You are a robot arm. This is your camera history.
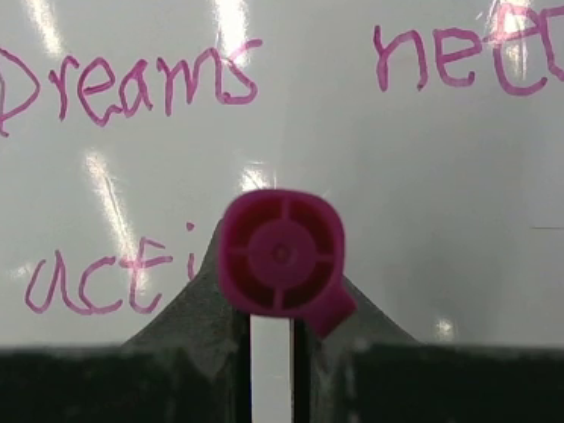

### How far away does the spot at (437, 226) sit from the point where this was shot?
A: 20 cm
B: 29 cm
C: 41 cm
A: 20 cm

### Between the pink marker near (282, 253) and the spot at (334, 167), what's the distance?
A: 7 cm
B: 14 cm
B: 14 cm

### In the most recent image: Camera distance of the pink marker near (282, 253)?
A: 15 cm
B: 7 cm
B: 7 cm

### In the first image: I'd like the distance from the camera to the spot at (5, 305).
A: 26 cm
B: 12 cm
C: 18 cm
A: 26 cm

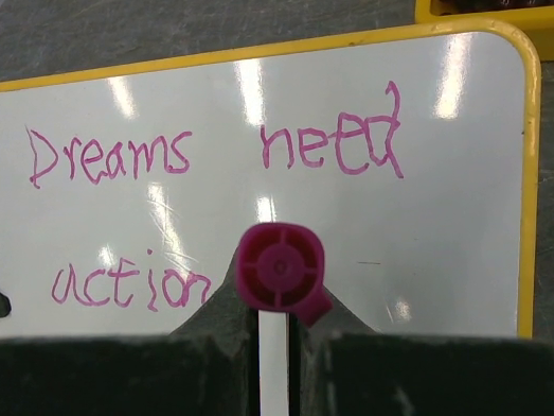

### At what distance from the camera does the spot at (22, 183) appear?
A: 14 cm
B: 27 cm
B: 27 cm

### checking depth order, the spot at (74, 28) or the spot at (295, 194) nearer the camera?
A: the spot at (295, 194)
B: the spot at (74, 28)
A: the spot at (295, 194)

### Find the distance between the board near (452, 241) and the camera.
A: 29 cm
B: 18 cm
B: 18 cm

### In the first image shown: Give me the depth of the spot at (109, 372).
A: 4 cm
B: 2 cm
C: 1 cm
A: 4 cm

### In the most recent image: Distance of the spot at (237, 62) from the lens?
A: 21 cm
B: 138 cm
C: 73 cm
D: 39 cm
A: 21 cm

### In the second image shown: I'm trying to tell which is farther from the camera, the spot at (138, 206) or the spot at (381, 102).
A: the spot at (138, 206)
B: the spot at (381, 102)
A: the spot at (138, 206)

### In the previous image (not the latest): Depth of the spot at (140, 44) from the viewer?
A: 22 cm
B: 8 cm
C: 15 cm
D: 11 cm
A: 22 cm

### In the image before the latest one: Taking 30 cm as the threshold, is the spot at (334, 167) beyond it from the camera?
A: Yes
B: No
B: No

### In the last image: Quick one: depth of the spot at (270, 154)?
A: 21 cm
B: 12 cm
A: 21 cm

